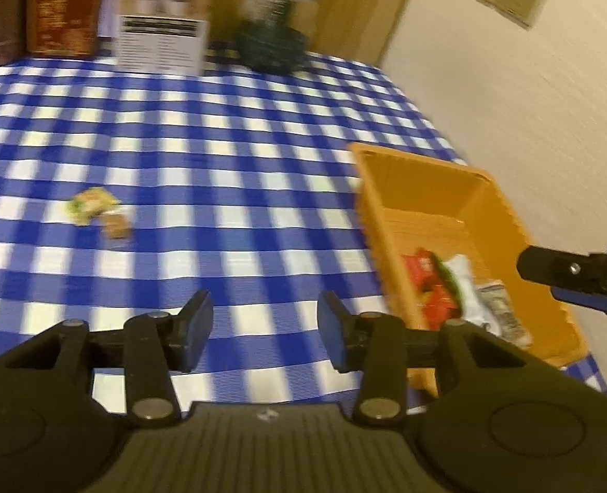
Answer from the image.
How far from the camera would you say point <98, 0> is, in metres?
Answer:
0.412 m
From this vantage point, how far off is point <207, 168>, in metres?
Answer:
0.402 m
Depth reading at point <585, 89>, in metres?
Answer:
0.377 m
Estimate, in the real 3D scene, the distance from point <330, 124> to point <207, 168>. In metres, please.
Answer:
0.218 m
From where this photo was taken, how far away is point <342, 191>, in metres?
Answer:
0.446 m
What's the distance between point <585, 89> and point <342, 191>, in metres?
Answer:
0.362 m
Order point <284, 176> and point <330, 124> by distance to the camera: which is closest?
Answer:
Point <284, 176>
